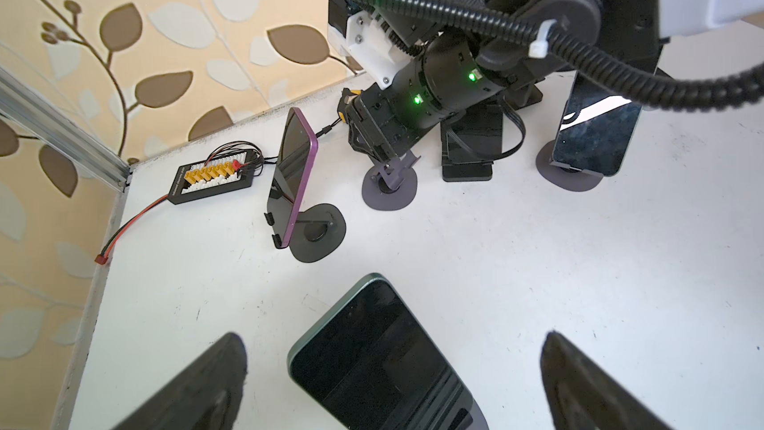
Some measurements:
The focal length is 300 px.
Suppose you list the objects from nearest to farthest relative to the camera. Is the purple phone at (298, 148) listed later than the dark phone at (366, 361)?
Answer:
Yes.
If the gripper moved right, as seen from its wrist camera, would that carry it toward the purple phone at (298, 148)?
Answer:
No.
